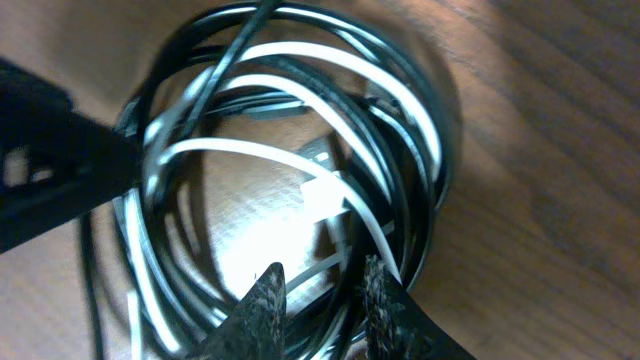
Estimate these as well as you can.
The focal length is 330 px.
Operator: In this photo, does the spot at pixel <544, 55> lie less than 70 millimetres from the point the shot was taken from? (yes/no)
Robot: No.
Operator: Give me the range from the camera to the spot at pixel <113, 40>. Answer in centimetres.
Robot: 13.0 centimetres.
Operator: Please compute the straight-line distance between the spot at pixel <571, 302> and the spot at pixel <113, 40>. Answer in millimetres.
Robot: 190 millimetres.
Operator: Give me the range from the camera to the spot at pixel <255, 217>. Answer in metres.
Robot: 0.120 metres.
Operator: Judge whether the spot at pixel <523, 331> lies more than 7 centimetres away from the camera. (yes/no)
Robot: Yes.
